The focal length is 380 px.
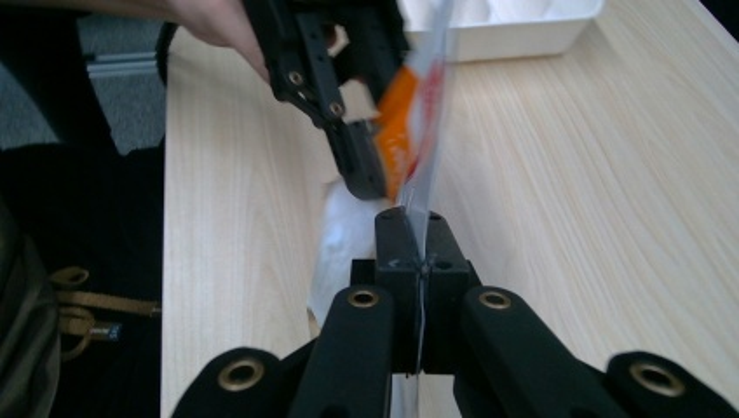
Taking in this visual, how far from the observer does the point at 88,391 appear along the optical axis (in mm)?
292

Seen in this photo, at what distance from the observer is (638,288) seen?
0.913ft

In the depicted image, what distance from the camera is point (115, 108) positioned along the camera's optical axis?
111.4cm

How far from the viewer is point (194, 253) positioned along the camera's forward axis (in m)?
0.27

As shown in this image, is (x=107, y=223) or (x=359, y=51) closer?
(x=359, y=51)

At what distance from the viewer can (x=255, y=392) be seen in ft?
0.17

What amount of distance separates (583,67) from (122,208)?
472 mm

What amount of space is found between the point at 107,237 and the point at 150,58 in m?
1.11

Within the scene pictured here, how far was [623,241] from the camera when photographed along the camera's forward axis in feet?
0.97

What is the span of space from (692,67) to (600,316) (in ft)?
1.01

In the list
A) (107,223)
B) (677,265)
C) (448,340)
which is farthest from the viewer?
(107,223)

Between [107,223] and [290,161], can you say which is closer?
[290,161]

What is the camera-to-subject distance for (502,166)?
0.32 meters

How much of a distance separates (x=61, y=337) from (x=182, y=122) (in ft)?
0.64

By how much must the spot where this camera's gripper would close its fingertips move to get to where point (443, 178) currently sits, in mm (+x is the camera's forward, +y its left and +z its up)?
(199, -52, 31)

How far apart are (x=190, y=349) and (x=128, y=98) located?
3.814 feet

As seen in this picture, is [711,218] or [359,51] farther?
[711,218]

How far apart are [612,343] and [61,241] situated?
44.0cm

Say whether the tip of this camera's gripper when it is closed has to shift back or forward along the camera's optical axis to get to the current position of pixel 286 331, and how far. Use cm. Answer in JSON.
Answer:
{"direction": "forward", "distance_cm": 13.6}

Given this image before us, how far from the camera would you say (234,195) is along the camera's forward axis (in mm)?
291

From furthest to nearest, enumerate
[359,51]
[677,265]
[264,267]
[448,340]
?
[677,265], [264,267], [359,51], [448,340]

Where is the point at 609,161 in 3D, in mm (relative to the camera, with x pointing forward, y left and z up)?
(329, -210, 42)

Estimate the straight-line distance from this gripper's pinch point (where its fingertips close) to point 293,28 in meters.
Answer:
0.11

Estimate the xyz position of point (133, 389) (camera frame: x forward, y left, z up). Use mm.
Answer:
(300, 188, -144)

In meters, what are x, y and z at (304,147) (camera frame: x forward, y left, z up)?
(0.316, 0.054, 0.051)

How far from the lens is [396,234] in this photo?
0.314ft

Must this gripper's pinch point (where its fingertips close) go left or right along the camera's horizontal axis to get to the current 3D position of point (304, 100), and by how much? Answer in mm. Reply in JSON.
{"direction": "left", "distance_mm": 38}
